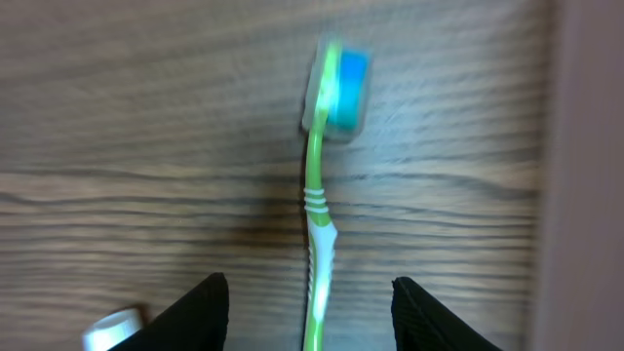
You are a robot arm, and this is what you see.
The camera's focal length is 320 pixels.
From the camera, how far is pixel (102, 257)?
134 mm
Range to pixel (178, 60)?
133 mm
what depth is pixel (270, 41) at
132 mm
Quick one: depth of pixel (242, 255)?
133 mm
